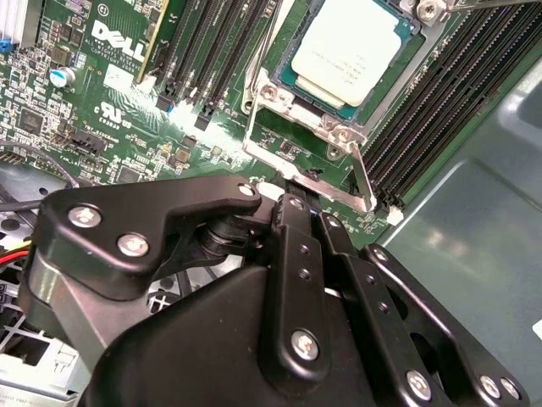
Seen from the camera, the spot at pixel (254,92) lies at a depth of 17.5 cm.
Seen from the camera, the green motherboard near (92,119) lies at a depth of 18.4 cm.
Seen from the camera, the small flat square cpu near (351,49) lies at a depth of 16.1 cm.
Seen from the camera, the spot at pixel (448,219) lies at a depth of 18.5 cm.
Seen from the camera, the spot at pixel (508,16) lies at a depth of 16.0 cm.
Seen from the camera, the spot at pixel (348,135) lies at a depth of 18.6 cm.
